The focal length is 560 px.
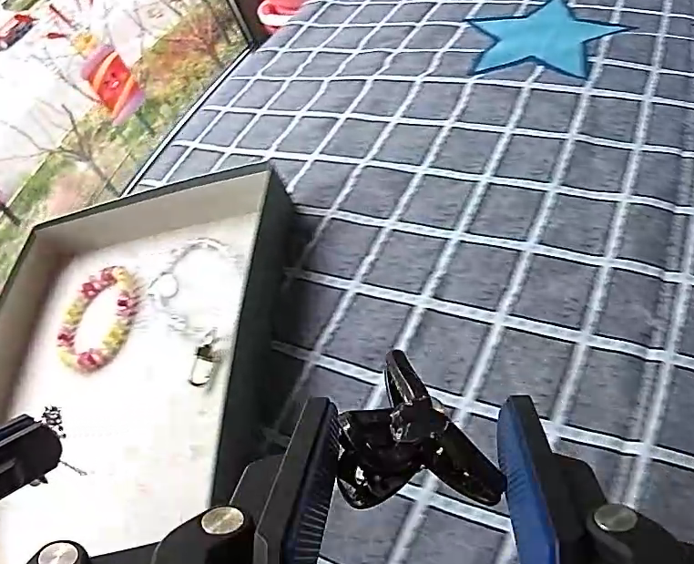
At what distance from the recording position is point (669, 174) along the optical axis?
0.839 ft

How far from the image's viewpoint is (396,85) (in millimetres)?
379

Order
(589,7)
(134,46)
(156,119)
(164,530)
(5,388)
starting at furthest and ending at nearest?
(156,119) > (134,46) > (589,7) > (5,388) > (164,530)

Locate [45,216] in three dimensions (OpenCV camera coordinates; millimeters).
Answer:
(-589, -123, 971)

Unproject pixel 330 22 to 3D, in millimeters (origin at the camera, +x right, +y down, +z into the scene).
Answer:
(-20, -238, 479)

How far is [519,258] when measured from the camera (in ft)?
0.850

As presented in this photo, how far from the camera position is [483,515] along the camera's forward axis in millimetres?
196

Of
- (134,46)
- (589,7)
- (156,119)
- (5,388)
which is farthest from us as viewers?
(156,119)

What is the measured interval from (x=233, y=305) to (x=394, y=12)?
31.2 cm

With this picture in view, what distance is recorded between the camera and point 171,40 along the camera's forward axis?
1.140 metres

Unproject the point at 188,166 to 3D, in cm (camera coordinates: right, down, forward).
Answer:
(-11.9, -8.5, 40.3)

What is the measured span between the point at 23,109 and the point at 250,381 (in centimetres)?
92.0

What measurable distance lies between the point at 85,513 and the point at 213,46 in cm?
122.9

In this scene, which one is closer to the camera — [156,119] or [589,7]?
[589,7]

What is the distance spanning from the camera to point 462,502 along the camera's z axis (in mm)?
202

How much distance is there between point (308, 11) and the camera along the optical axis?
50.4 cm

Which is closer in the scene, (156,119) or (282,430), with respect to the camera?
(282,430)

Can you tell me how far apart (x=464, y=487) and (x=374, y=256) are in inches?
7.18

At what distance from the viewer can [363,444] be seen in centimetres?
12.3

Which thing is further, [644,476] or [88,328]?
[88,328]

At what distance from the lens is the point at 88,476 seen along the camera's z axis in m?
0.261

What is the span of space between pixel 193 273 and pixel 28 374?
13.8 cm

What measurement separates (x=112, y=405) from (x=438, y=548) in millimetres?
189
